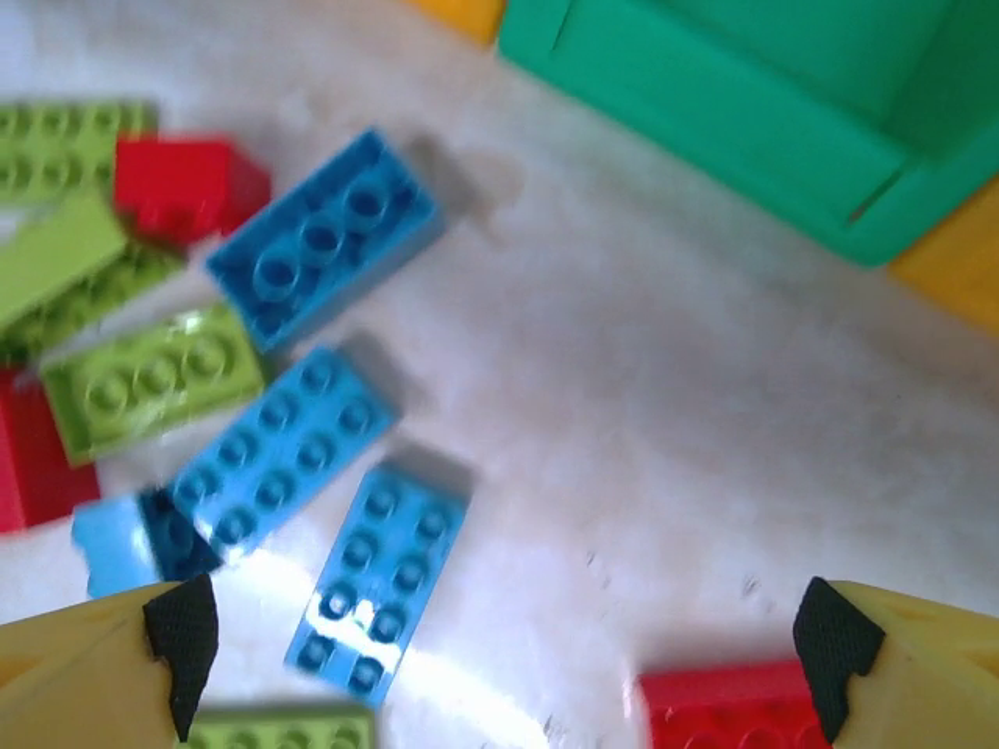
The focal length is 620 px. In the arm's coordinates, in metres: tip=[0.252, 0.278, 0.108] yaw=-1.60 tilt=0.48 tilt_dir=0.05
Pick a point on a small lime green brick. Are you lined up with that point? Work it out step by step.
Small lime green brick: at (337, 726)
Spot straight below the gripper: (514, 501)
Error right in the picture ≈ -0.055 m
Error up in the picture ≈ -0.068 m
Picture right, in the arm's axes = (cos(yaw), sin(yaw)) = (cos(-1.60), sin(-1.60)) = (-0.029, -1.000)
Picture up, in the arm's axes = (-sin(yaw), cos(yaw)) = (1.000, -0.029)
Move = error right × picture right + error up × picture up = -0.055 × (-0.029, -1.000) + (-0.068) × (1.000, -0.029) = (-0.066, 0.057) m
Target = tip + move = (0.252, 0.278) + (-0.066, 0.057) = (0.186, 0.335) m
Length of the move = √((-0.066)² + 0.057²) = 0.087 m
Lined up (within 0.02 m)? 0.087 ≥ 0.02, so no
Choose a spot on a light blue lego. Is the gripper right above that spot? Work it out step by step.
Light blue lego: at (320, 414)
Spot straight below the gripper: (514, 501)
Error right in the picture ≈ -0.056 m
Error up in the picture ≈ 0.028 m
Picture right, in the arm's axes = (cos(yaw), sin(yaw)) = (cos(-1.60), sin(-1.60)) = (-0.029, -1.000)
Picture up, in the arm's axes = (-sin(yaw), cos(yaw)) = (1.000, -0.029)
Move = error right × picture right + error up × picture up = -0.056 × (-0.029, -1.000) + 0.028 × (1.000, -0.029) = (0.030, 0.055) m
Target = tip + move = (0.252, 0.278) + (0.030, 0.055) = (0.282, 0.333) m
Length of the move = √(0.030² + 0.055²) = 0.063 m
Lined up (within 0.02 m)? 0.063 ≥ 0.02, so no
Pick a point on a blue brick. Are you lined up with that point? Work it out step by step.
Blue brick: at (320, 245)
Spot straight below the gripper: (514, 501)
Error right in the picture ≈ -0.055 m
Error up in the picture ≈ 0.077 m
Picture right, in the arm's axes = (cos(yaw), sin(yaw)) = (cos(-1.60), sin(-1.60)) = (-0.029, -1.000)
Picture up, in the arm's axes = (-sin(yaw), cos(yaw)) = (1.000, -0.029)
Move = error right × picture right + error up × picture up = -0.055 × (-0.029, -1.000) + 0.077 × (1.000, -0.029) = (0.079, 0.053) m
Target = tip + move = (0.252, 0.278) + (0.079, 0.053) = (0.331, 0.331) m
Length of the move = √(0.079² + 0.053²) = 0.095 m
Lined up (within 0.02 m)? 0.095 ≥ 0.02, so no
